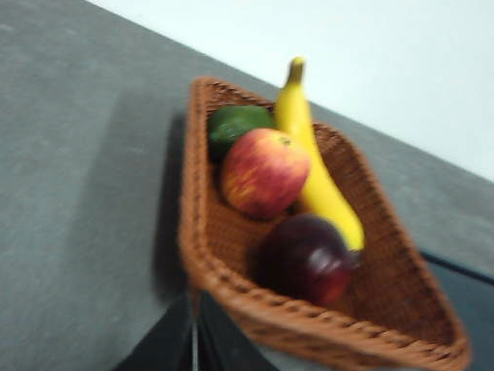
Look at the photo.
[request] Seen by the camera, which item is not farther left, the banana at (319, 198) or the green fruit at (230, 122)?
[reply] the banana
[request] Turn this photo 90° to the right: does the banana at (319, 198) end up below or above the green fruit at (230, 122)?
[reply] below
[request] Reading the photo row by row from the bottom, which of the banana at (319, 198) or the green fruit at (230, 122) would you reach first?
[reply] the banana
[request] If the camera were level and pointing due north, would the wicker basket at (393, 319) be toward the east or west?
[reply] east
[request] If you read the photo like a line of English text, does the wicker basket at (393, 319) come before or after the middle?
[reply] after
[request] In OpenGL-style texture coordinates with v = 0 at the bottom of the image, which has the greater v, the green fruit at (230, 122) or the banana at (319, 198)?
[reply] the green fruit
